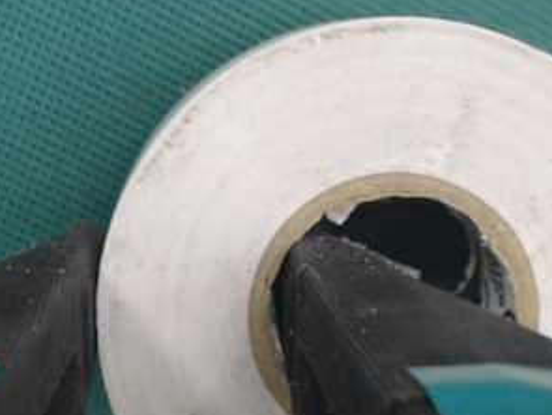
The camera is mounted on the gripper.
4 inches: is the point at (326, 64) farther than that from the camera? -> Yes
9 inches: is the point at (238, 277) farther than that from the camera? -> No
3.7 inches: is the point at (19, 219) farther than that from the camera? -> Yes
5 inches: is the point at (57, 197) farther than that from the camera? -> Yes
